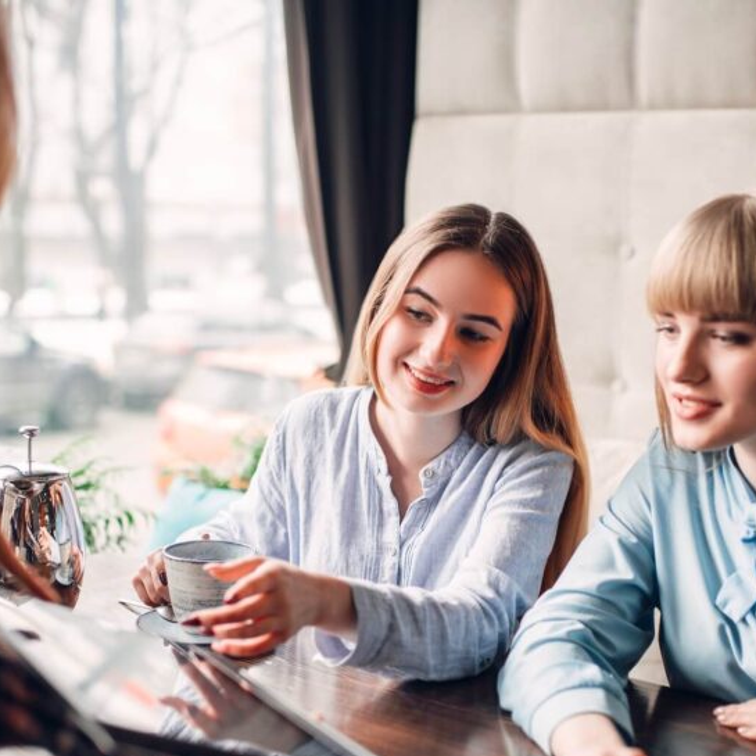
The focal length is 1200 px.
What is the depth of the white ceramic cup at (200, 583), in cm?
123.1
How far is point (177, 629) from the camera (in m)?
1.216
